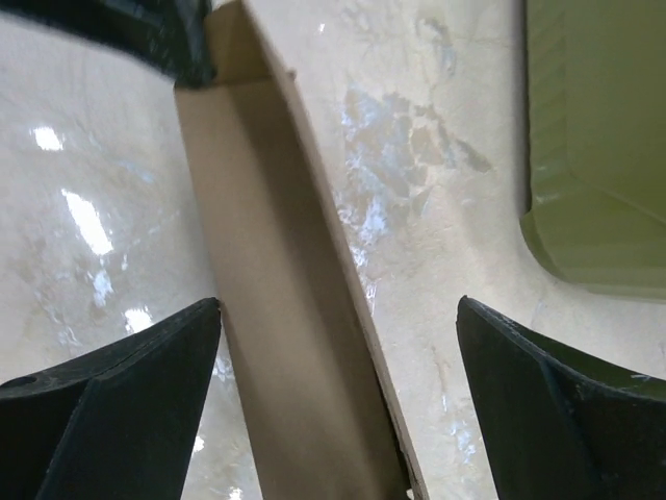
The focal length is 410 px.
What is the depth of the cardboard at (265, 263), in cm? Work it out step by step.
Actual size ≈ 4.4 cm
Edges: (217, 276), (334, 246)
Size in pixels = √((334 - 217)² + (276 - 246)²) = 121 px
Distance from the camera = focal length · actual size / size in pixels = 410 · 4.4 / 121 = 14.9 cm
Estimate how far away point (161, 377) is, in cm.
10.0
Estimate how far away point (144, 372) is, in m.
0.091
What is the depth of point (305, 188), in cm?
15.8
